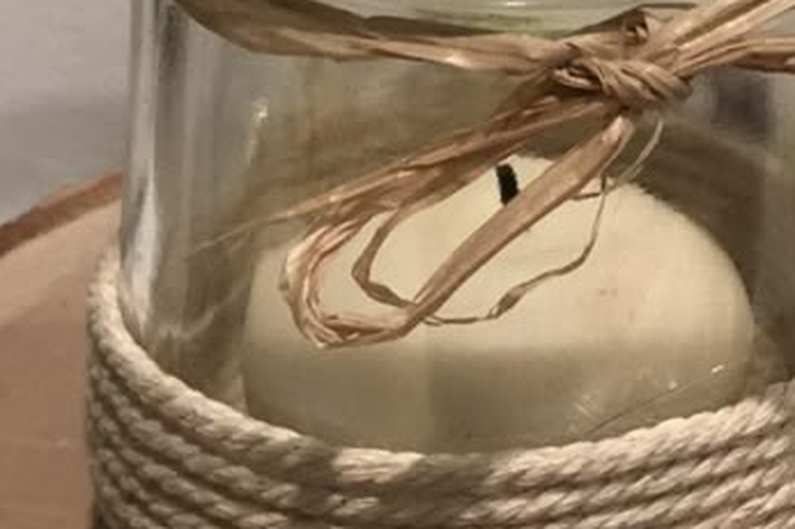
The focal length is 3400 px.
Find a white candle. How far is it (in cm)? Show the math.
Pixel: (529, 353)
Endpoints: (244, 371), (745, 302)
Size in the image = √((745 - 244)² + (371 - 302)²) = 506 px
Real size ≈ 4.6 cm
Distance from the camera = focal length × real size / size in the image = 3400 × 4.6 / 506 = 30.9 cm
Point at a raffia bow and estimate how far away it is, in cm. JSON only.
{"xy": [605, 83], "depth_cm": 28.7}
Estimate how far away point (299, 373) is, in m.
0.308
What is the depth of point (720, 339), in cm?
31.3
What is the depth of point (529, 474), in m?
0.300
